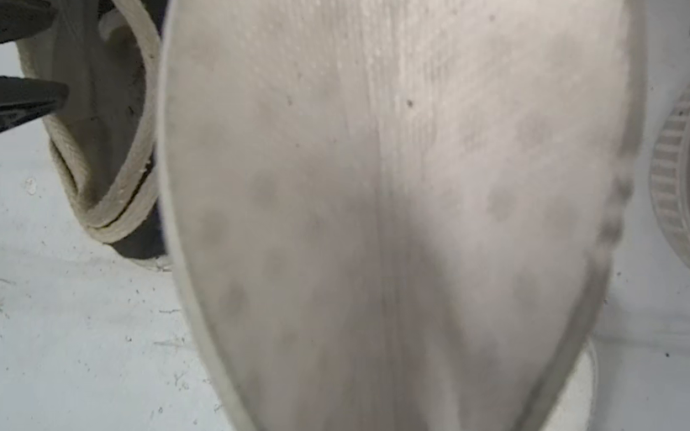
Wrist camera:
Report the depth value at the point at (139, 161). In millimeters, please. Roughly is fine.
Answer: 199 millimetres
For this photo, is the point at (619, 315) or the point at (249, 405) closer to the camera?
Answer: The point at (249, 405)
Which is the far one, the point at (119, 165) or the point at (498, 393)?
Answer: The point at (119, 165)
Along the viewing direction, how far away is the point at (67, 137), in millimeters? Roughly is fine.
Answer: 218 millimetres
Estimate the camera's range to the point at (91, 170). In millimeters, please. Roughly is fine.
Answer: 216 millimetres
